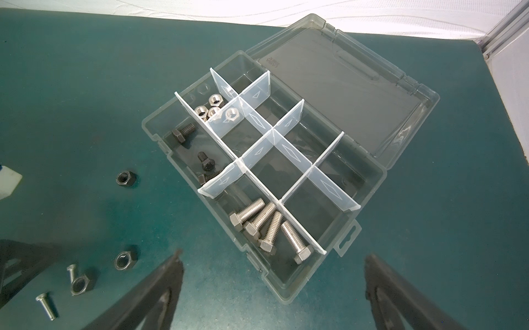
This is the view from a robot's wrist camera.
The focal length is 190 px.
Q1. Would a straight-line move of 20 cm from the gripper's fingertips be too short to reach the thin screw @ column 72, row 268? True or false?
A1. True

Q2. gripper left or right of the grey nut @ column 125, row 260?
A2. Right

Q3. Would the fingertips move past the grey nut with the gripper advancing 5 cm? True or false?
A3. False

